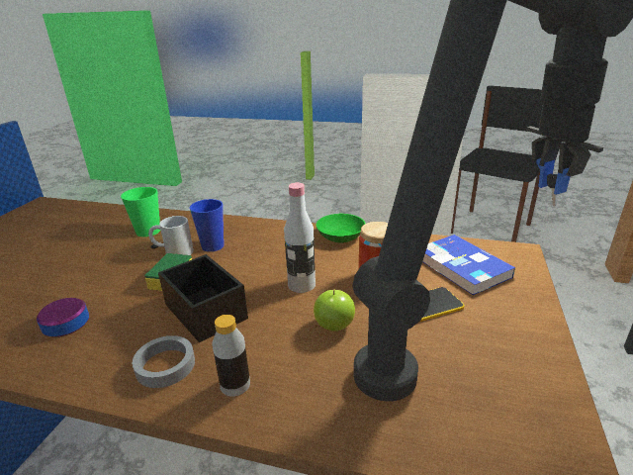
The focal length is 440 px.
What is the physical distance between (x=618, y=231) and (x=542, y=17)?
2.169 m

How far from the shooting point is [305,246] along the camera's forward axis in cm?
88.1

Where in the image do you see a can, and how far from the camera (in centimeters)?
(62, 317), 82.6 centimeters

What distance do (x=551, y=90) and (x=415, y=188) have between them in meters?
0.253

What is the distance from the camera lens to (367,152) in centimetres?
229.9

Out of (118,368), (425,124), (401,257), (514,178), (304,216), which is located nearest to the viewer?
(425,124)

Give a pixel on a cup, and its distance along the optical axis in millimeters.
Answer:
(209, 224), 1050 millimeters

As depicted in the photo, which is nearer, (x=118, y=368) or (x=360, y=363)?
(x=360, y=363)

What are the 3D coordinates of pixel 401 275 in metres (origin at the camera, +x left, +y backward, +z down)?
(-0.114, -0.592, 0.051)

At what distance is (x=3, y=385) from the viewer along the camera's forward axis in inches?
28.62

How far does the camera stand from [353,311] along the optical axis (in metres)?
0.803

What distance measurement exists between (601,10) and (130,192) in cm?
107.2

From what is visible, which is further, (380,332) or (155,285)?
(155,285)

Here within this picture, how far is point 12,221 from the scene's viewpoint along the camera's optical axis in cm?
128.9

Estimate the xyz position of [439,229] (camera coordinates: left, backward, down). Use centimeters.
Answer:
(-67.0, -239.2, -4.6)

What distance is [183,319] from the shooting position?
835mm

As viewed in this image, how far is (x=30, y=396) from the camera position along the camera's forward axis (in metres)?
0.706

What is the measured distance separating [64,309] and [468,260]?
836mm

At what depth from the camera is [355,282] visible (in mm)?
647

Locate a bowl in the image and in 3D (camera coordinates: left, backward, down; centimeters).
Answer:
(340, 227), at (-6.5, -117.3, -2.8)

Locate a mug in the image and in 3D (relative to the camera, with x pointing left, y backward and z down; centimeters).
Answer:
(174, 237), at (33.6, -104.0, -0.1)
